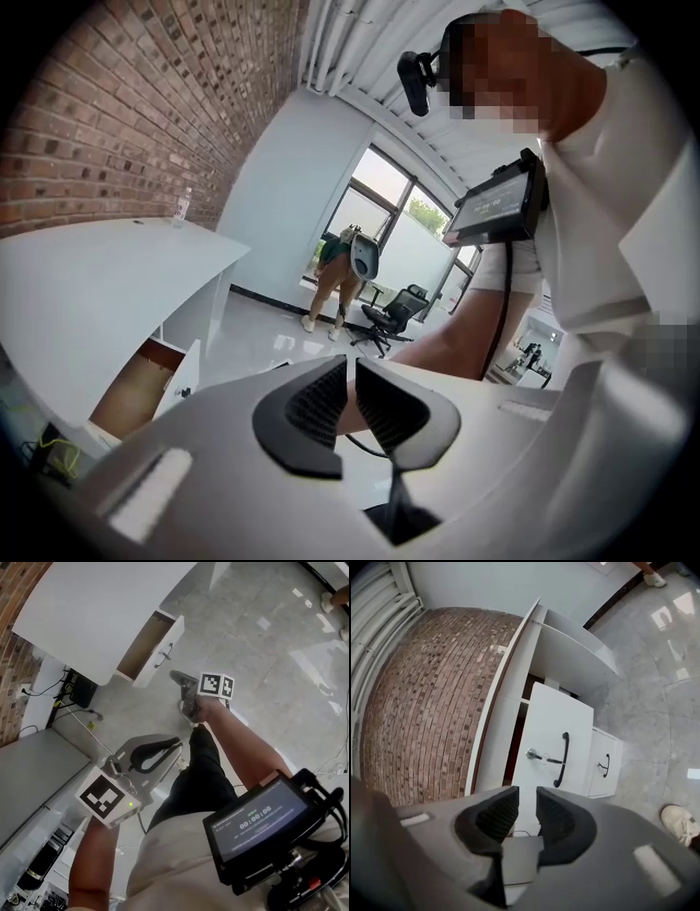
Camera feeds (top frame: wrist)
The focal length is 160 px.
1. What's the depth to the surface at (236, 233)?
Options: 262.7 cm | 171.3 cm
171.3 cm
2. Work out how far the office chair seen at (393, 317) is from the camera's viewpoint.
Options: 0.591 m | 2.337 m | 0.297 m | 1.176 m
2.337 m
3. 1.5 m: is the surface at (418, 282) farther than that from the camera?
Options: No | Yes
Yes
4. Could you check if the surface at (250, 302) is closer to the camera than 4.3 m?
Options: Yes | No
Yes
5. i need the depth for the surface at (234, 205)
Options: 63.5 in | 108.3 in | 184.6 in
63.5 in
